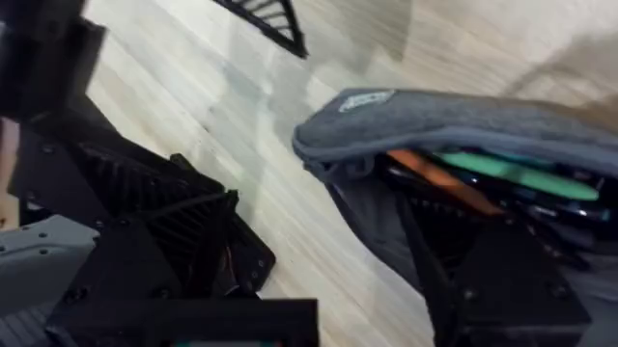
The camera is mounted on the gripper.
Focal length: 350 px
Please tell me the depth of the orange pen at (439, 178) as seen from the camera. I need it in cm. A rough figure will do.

approximately 22cm

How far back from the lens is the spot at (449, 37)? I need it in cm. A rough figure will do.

approximately 25cm

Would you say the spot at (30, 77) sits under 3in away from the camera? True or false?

false

